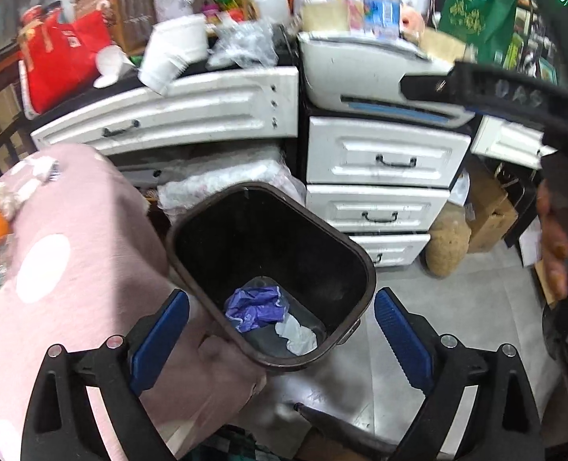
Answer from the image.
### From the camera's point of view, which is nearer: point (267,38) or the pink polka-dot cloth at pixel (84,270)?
The pink polka-dot cloth at pixel (84,270)

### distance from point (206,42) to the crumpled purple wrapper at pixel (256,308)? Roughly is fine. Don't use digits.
Fifty-eight centimetres

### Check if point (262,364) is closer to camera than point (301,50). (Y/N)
Y

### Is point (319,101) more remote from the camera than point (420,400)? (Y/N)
N

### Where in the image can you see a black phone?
Not found

